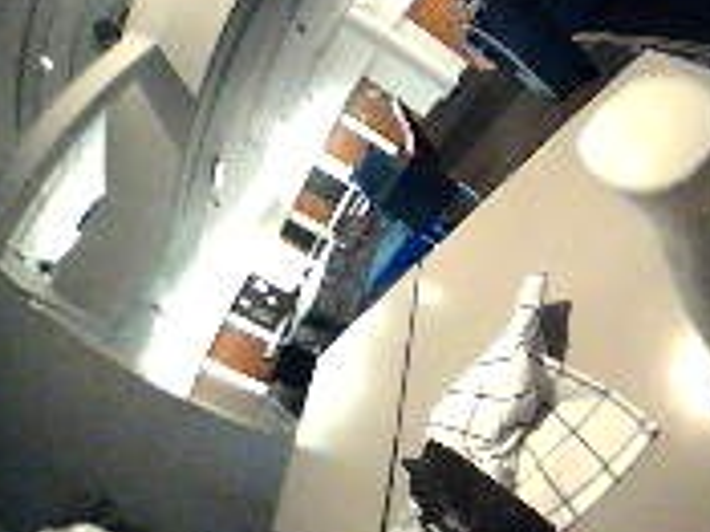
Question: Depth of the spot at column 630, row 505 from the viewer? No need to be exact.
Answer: Around 0.15 metres.

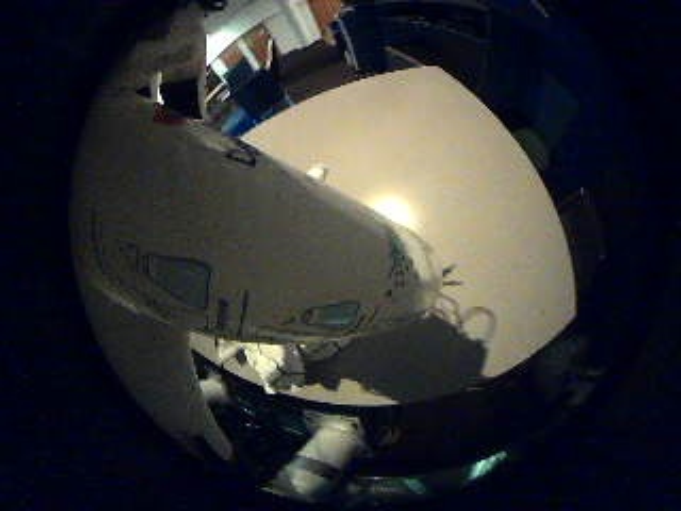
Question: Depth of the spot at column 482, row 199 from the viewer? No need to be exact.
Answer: Around 0.23 metres.

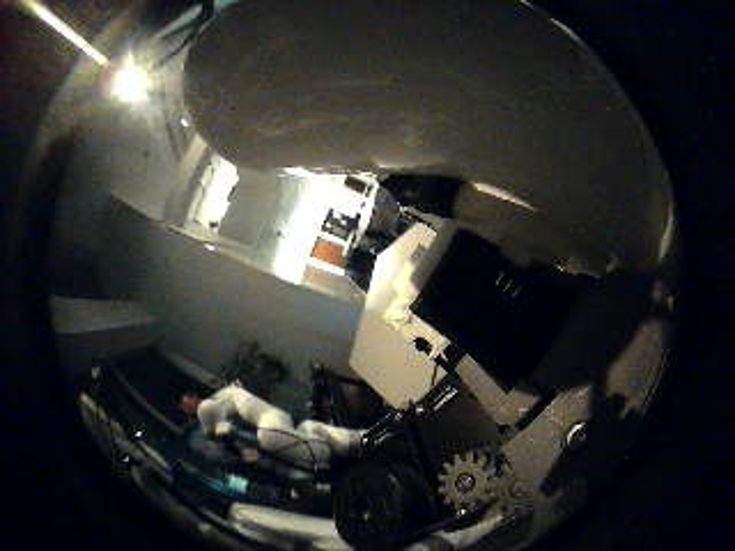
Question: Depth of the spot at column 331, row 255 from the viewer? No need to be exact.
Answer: Around 5.79 metres.

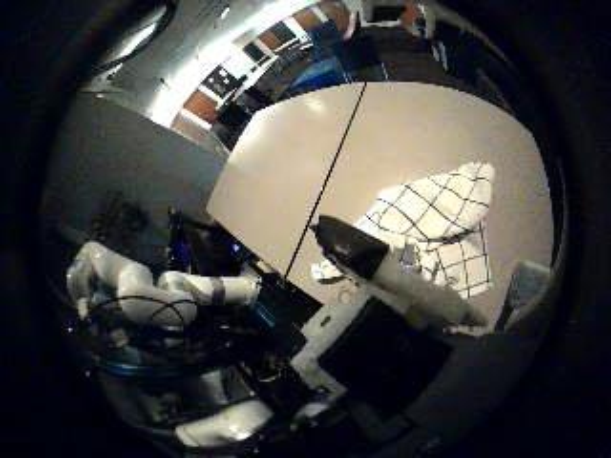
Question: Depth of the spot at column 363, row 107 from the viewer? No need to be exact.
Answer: Around 0.40 metres.

